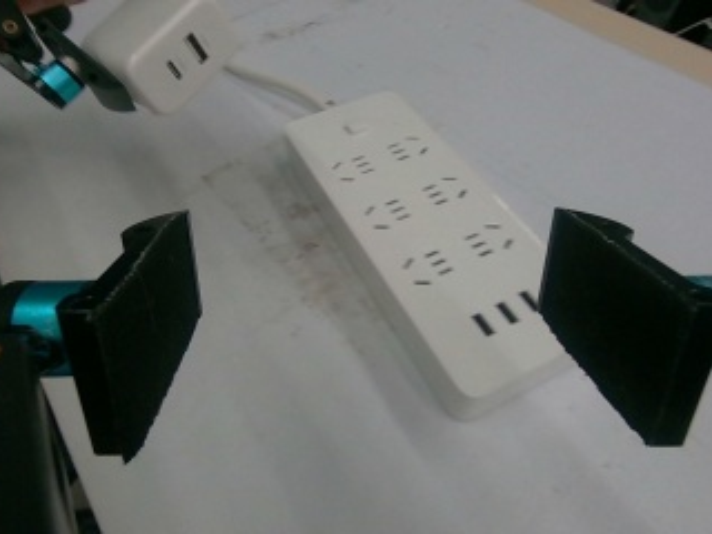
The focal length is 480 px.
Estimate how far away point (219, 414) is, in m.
0.23
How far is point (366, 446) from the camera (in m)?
0.22
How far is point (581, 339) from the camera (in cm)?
10.1
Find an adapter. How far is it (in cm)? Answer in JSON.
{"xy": [163, 43], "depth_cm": 18.8}
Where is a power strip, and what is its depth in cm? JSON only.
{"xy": [448, 256], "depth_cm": 24.4}
